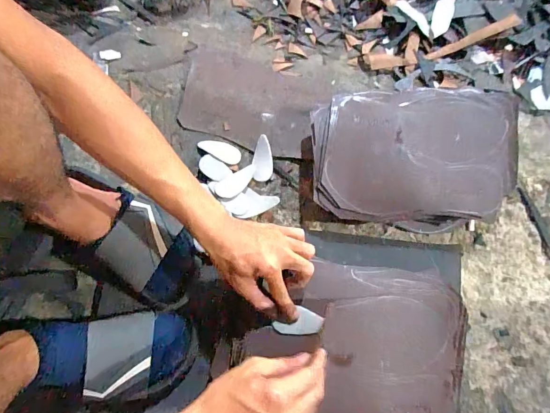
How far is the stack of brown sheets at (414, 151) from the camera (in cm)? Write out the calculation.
Edge pixels: (312, 160), (518, 160)
Real size ≈ 30.8 cm
Size in pixels = 518 − 312 = 206 px
Focal length ≈ 370 px
Depth = focal length × real size ÷ size in pixels = 370 × 30.8 ÷ 206 = 55.3 cm
